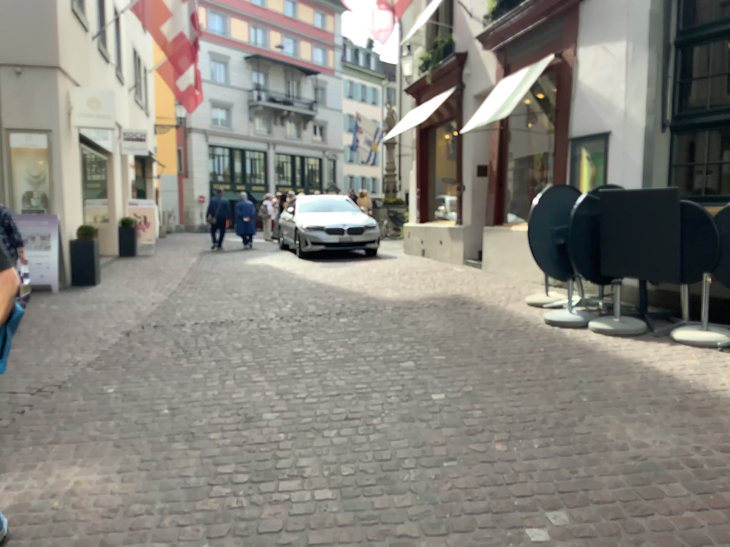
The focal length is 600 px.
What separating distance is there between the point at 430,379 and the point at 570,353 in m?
1.18

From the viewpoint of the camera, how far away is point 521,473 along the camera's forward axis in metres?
2.69

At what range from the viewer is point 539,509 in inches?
94.1

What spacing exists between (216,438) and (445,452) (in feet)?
4.05

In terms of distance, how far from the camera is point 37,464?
304cm

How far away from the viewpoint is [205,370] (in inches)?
181

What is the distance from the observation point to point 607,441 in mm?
2963

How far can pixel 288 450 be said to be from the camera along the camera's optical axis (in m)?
3.07

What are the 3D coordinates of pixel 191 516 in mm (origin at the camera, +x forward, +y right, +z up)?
(2508, -698, -1006)

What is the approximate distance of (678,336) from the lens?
4836 millimetres

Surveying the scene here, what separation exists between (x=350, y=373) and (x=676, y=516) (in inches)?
94.8

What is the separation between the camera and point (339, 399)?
3.81 metres

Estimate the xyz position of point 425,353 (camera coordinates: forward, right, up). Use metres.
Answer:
(4.76, 0.52, -0.63)

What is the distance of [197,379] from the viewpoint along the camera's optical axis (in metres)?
4.38

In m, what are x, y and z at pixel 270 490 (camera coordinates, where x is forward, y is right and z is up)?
(2.68, -0.39, -0.96)

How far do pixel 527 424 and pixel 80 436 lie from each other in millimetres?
2476
